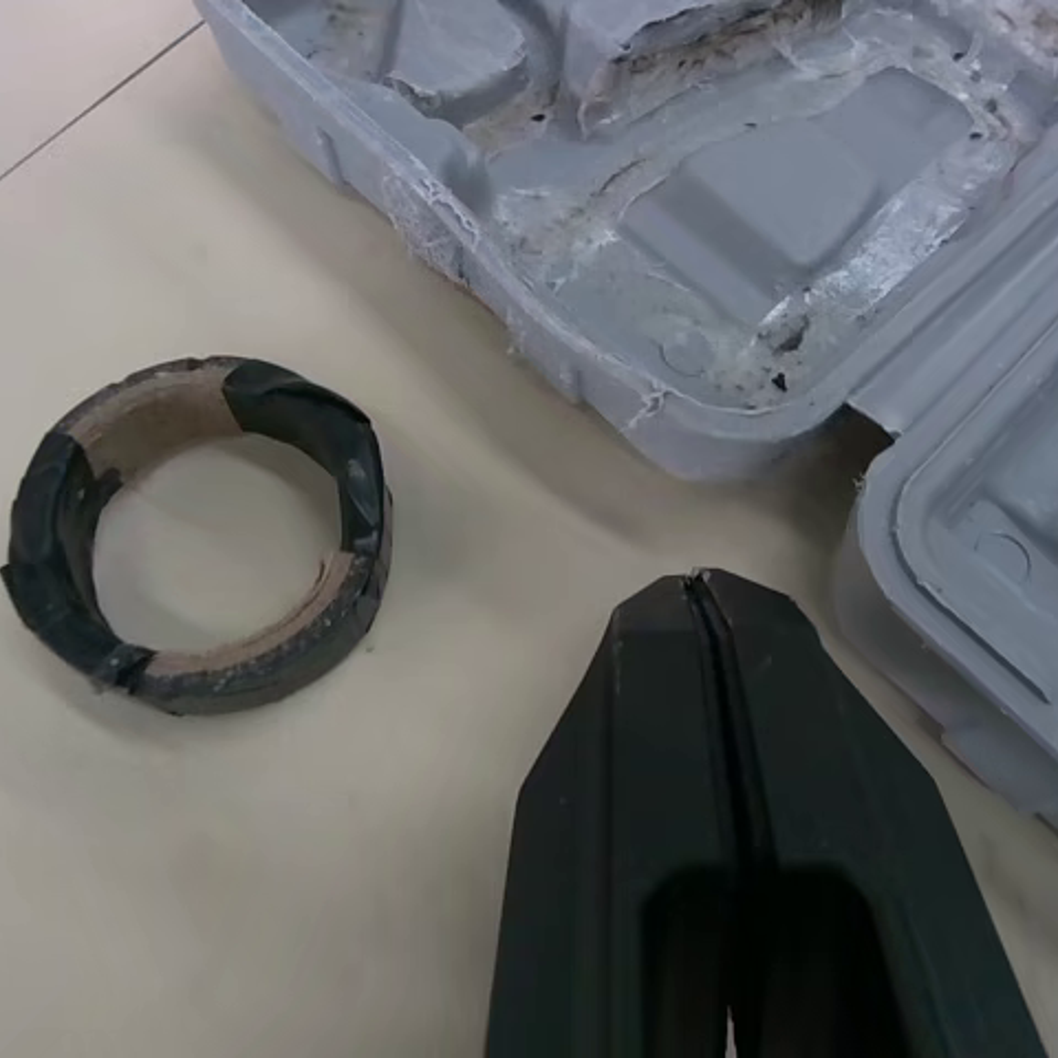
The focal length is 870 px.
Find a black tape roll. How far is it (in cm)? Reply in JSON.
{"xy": [349, 492], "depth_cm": 10.9}
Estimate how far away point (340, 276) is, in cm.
13.1
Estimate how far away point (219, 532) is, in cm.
11.2
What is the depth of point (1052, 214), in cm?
12.3
